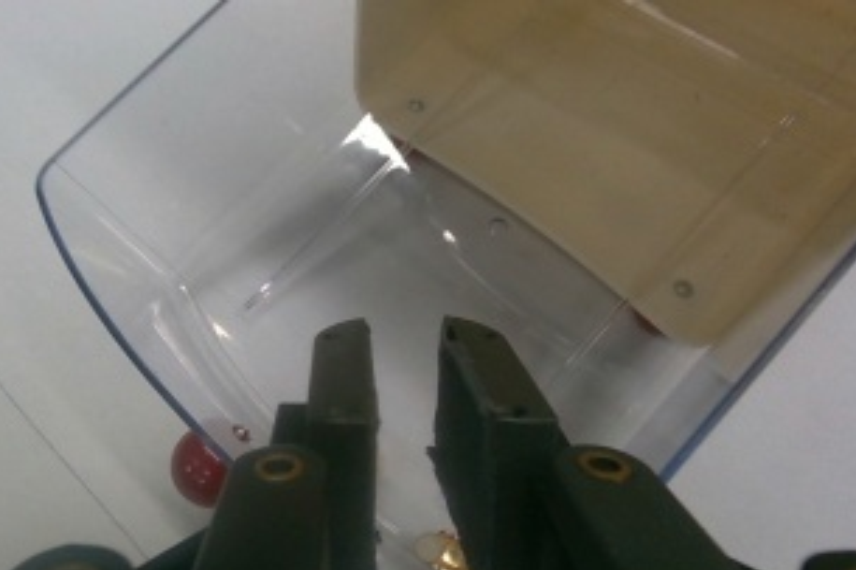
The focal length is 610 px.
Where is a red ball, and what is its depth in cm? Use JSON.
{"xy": [200, 470], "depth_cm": 12.0}
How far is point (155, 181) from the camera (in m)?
0.198
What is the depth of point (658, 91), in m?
0.188
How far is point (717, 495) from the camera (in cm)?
15.0
